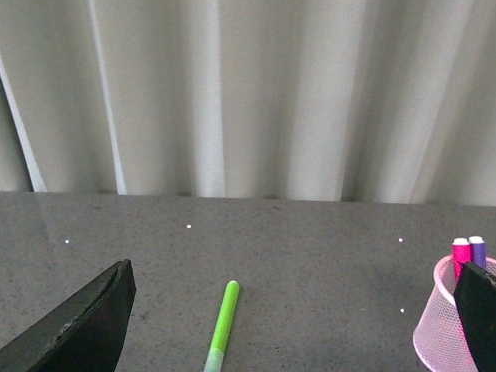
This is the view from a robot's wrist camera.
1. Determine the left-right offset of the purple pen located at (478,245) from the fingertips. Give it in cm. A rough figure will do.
20 centimeters to the right
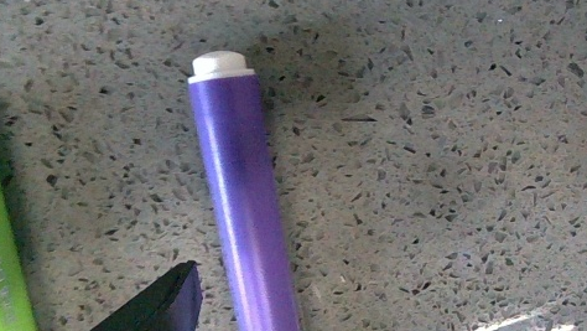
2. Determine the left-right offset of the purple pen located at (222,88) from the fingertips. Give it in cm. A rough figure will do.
4 centimeters to the left
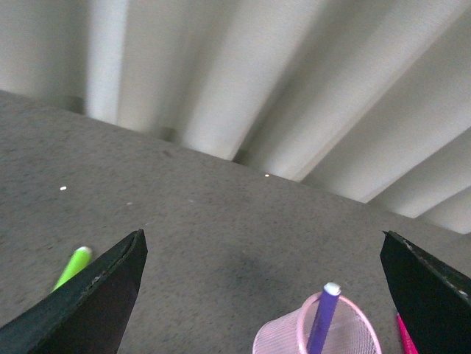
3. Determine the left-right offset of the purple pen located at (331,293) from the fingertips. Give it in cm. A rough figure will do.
8 centimeters to the right
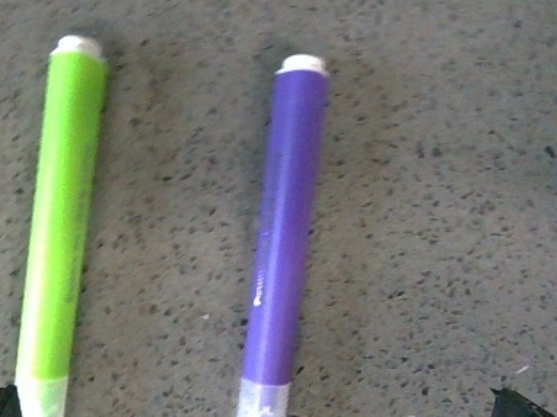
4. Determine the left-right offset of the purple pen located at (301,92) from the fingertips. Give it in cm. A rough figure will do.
2 centimeters to the right
